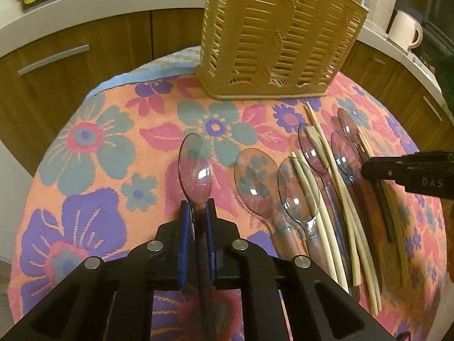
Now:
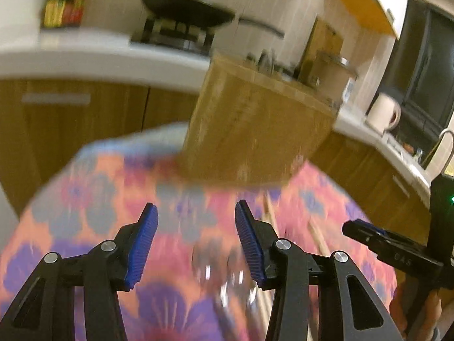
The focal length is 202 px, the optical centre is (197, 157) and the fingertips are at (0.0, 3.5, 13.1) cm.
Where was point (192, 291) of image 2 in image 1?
[239, 220]
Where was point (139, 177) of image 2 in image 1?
[155, 101]
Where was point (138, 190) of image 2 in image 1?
[156, 115]
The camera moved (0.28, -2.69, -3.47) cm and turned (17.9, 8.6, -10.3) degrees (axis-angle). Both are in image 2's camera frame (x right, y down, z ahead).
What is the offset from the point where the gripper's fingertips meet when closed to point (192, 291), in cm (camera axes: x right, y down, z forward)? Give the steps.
Match in image 1: (239, 220)
Lens distortion: too large to triangulate
Estimated depth ≈ 14.3 cm
Right of the camera ≈ -0.4 cm
Down from the camera ≈ 11.3 cm
Offset = (right, down, depth) − fingertips = (-0.4, 11.3, 14.3) − (0.0, 3.5, 13.1) = (-0.4, 7.8, 1.2) cm
Would the fingertips close on that exact spot? no
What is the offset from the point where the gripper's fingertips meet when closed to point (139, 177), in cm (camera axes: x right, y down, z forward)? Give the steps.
Match in image 1: (155, 101)
Lens distortion: too large to triangulate
Estimated depth ≈ 22.6 cm
Right of the camera ≈ -6.8 cm
Down from the camera ≈ 2.2 cm
Offset = (right, down, depth) − fingertips = (-6.8, 2.2, 22.6) − (0.0, 3.5, 13.1) = (-6.8, -1.3, 9.5) cm
Would the fingertips close on that exact spot? no
